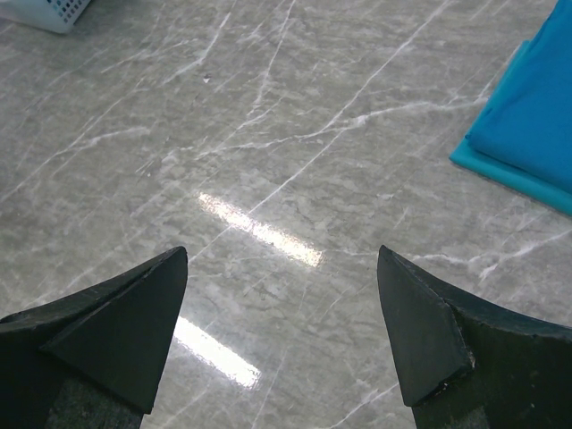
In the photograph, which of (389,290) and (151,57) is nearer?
(389,290)

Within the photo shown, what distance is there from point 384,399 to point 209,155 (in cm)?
33.8

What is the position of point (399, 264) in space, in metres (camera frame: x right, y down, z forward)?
(0.037, 0.018, 0.121)

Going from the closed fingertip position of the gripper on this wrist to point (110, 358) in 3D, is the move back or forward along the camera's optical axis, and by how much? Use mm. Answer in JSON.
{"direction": "back", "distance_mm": 61}

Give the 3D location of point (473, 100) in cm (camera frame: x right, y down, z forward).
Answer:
(20.6, -12.8, 39.9)

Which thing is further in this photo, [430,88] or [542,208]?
[430,88]

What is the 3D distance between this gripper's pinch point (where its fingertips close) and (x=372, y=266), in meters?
0.232

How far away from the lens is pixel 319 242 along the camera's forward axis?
382mm

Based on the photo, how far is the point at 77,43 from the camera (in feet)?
1.962

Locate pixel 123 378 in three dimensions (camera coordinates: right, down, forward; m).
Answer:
(-0.046, 0.046, 0.096)

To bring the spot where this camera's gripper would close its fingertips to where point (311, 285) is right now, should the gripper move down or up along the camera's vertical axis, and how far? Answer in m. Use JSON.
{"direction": "down", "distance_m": 0.058}

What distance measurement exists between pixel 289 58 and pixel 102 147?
0.965 feet

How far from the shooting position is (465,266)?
34.1 cm

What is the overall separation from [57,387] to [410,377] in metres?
0.093

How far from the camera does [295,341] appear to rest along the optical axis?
35.2cm

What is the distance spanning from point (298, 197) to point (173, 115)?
0.743 ft

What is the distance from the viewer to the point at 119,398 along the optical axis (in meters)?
0.094

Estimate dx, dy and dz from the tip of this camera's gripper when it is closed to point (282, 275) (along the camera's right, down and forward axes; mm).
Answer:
(-5, 49, 229)

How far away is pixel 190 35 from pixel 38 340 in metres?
0.573

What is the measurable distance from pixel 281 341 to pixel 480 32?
433 mm

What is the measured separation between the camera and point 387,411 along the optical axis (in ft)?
1.031

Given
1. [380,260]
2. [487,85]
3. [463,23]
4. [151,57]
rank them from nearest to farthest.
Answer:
[380,260] < [487,85] < [463,23] < [151,57]

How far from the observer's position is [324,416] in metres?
0.324

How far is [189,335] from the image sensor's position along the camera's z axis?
379mm

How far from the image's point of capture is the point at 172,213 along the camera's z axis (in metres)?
0.437

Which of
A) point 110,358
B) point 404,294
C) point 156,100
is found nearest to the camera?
point 110,358

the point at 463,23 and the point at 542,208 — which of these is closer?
the point at 542,208
